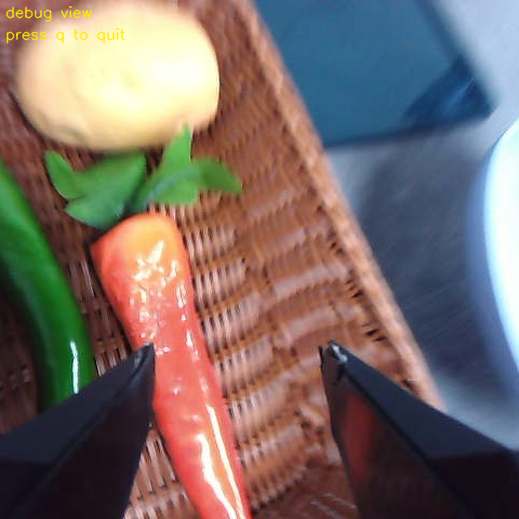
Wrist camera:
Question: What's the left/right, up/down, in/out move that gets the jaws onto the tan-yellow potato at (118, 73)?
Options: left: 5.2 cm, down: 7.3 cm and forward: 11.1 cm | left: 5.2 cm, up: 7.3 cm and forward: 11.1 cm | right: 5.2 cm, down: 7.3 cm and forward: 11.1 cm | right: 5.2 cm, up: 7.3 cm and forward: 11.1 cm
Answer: left: 5.2 cm, up: 7.3 cm and forward: 11.1 cm

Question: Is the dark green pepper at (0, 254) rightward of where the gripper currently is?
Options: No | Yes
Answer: No

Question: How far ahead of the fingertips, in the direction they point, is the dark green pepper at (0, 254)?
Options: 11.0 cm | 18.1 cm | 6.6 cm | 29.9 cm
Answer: 6.6 cm

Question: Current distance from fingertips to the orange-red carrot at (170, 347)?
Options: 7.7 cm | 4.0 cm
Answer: 7.7 cm

